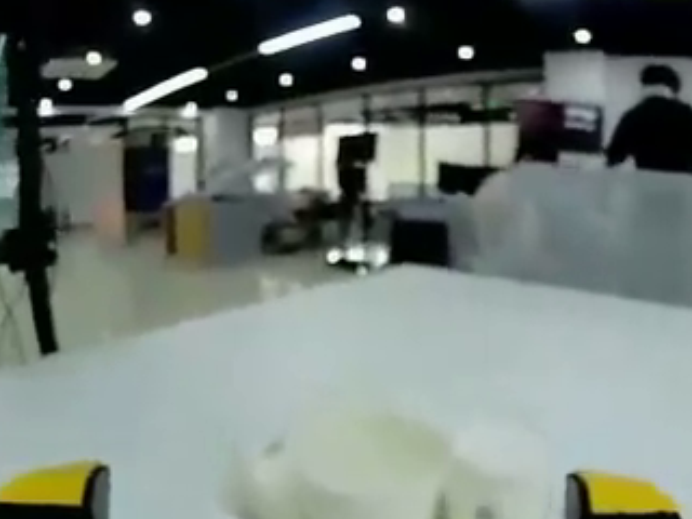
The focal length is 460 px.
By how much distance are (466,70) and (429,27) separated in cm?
93.8

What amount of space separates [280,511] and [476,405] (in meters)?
0.241

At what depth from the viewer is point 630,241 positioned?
791 mm

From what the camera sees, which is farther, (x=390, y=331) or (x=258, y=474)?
(x=390, y=331)

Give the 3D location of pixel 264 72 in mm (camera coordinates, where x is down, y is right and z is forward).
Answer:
(-2417, -1026, 5499)

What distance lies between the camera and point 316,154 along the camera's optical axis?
5.650 metres

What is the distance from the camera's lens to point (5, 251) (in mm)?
512

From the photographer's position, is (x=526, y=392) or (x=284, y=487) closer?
(x=284, y=487)

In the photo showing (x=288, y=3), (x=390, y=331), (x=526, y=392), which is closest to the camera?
(x=526, y=392)

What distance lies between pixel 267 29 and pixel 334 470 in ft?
16.619

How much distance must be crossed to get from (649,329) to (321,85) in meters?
5.512

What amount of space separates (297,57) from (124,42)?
7.017ft

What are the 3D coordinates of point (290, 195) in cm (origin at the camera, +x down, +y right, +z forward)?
(-80.3, -68.7, 569.3)

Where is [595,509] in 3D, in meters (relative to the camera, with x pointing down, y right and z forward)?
(0.057, 0.058, 0.083)

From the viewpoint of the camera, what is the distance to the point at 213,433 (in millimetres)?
350

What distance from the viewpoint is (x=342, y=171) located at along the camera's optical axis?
4842 mm

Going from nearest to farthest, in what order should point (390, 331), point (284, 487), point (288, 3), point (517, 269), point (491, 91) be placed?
point (284, 487)
point (390, 331)
point (517, 269)
point (288, 3)
point (491, 91)

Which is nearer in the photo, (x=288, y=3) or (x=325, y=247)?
(x=288, y=3)

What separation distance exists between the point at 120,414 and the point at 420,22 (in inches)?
192.05

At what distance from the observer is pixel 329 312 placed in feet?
2.304

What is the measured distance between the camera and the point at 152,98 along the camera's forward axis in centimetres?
530.2

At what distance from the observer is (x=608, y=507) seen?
8.2cm

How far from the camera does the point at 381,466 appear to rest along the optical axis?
7.69 inches
